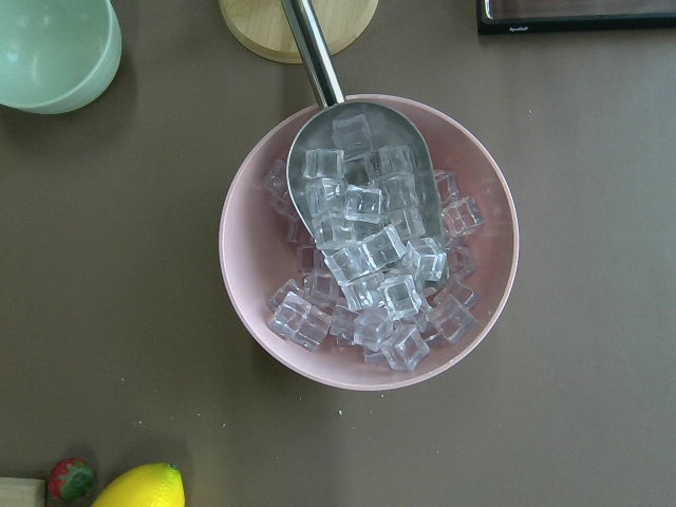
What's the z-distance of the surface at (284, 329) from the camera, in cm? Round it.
about 34 cm
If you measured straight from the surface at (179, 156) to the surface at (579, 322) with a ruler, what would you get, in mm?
about 373 mm
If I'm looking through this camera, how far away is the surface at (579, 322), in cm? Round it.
about 40 cm
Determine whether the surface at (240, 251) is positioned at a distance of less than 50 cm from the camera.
yes
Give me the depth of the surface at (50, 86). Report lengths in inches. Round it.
about 18 in
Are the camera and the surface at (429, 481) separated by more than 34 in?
no
